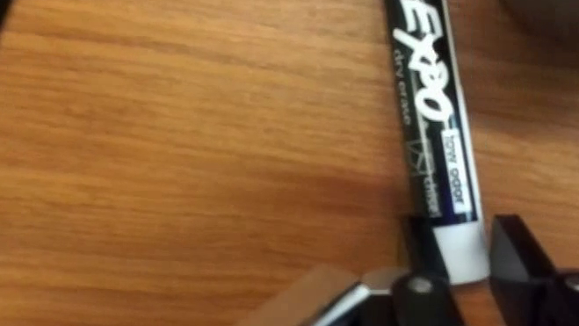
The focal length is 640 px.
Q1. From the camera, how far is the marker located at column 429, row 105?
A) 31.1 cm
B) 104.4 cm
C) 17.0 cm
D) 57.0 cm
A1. C)

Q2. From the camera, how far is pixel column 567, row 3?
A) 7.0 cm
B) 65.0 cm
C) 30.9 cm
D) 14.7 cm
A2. D)

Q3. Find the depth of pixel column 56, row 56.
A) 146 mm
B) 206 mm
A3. B)

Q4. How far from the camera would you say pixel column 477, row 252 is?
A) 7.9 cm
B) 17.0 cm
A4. B)

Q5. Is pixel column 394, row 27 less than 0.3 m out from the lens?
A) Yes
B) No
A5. A)

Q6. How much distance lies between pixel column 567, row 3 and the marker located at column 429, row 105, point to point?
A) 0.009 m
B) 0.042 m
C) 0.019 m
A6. B)

